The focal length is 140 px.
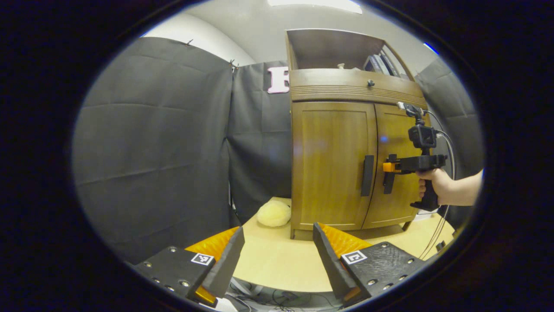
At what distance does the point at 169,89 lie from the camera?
57.9 cm

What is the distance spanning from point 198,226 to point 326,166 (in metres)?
1.000

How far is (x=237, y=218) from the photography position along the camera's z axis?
125.5 centimetres

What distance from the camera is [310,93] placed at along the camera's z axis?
409 mm

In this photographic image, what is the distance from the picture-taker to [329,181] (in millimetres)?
441

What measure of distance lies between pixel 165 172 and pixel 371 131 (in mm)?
1032

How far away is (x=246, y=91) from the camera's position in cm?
113.4

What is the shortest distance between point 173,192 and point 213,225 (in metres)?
0.485

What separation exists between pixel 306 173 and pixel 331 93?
32.2cm

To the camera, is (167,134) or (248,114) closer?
(167,134)

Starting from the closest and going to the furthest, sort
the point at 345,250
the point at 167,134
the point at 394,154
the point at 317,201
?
the point at 345,250, the point at 394,154, the point at 317,201, the point at 167,134

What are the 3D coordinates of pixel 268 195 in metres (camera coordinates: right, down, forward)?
(-0.072, 0.376, 1.192)

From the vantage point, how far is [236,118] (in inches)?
45.43

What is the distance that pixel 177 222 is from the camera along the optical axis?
659 mm

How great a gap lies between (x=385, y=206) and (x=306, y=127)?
0.484 m

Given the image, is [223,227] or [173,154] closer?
[173,154]

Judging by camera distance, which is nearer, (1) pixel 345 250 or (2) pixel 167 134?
(1) pixel 345 250

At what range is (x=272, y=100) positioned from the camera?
1.094 m

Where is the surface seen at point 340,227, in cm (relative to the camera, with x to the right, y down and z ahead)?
(26.3, 31.9, 45.4)

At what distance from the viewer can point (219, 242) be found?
10.2cm

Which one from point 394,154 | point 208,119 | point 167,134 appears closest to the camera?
point 394,154

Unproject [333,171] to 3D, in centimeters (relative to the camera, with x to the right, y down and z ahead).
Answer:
(19.3, 5.2, 43.3)

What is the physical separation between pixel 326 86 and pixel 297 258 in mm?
776
